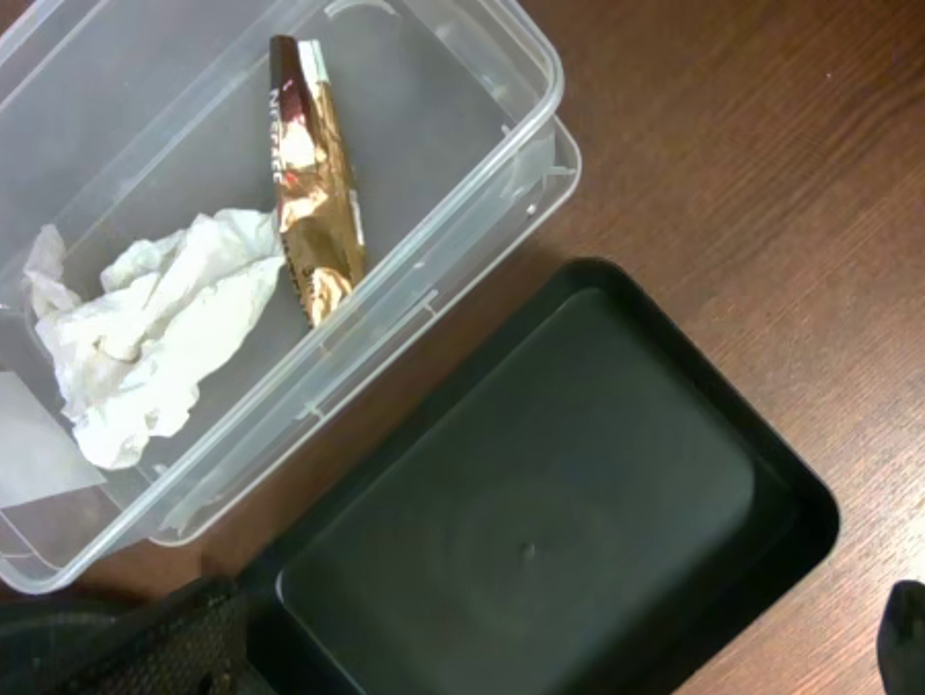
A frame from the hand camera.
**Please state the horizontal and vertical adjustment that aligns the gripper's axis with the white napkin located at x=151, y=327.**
left: 20.8cm / down: 5.0cm

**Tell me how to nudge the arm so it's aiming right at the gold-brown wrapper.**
left: 12.2cm / up: 1.2cm

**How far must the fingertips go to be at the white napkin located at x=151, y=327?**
32.3cm

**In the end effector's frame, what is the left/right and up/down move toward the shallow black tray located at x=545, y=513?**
left: 0.8cm / down: 15.1cm

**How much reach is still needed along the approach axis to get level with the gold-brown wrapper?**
26.2cm

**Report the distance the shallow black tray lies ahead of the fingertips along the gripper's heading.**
22.5cm

